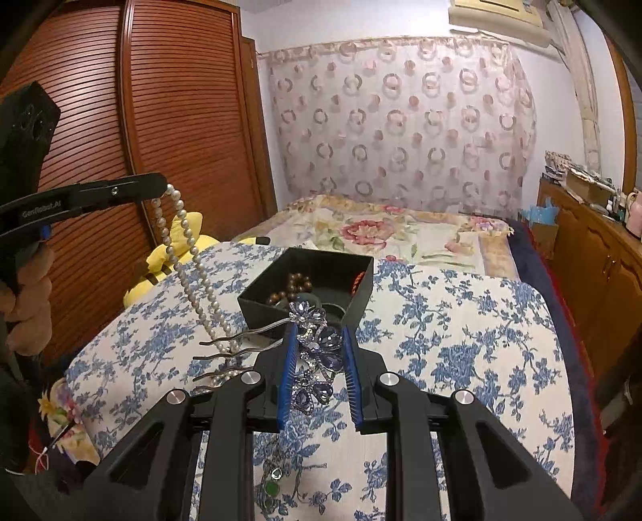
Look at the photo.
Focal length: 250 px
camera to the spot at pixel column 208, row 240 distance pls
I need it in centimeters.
76.1 centimeters
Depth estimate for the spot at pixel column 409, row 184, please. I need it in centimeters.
191.7 centimeters
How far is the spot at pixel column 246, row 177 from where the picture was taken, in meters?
1.296 meters
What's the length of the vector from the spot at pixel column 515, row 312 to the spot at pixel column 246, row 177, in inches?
54.0 inches
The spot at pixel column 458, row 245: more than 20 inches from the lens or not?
yep
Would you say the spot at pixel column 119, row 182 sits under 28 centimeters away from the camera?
yep
